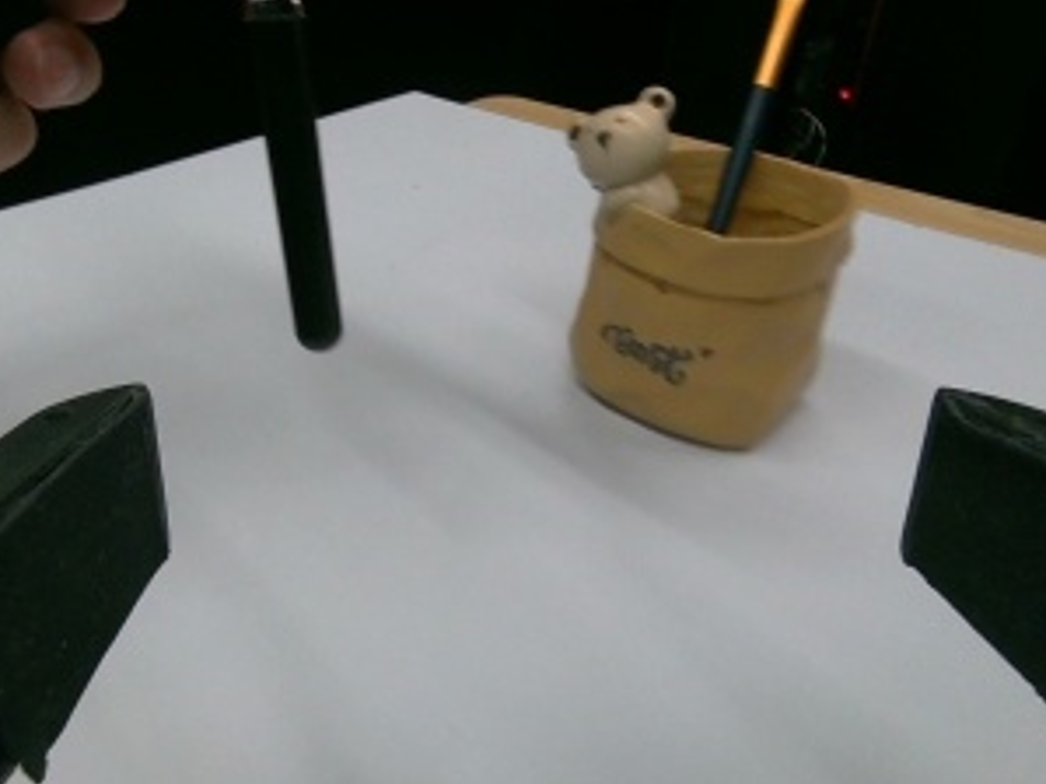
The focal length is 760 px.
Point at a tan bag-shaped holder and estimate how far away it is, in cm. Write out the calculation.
Location: (694, 341)
Opposite edges: (591, 258), (819, 323)
Span in the image = √((819 - 591)² + (323 - 258)²) = 237 px
Actual span ≈ 7.2 cm
Distance = focal length · actual span / span in the image = 760 · 7.2 / 237 = 23.1 cm
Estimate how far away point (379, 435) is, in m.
0.268
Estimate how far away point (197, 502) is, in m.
0.245
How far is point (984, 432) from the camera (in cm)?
8.0
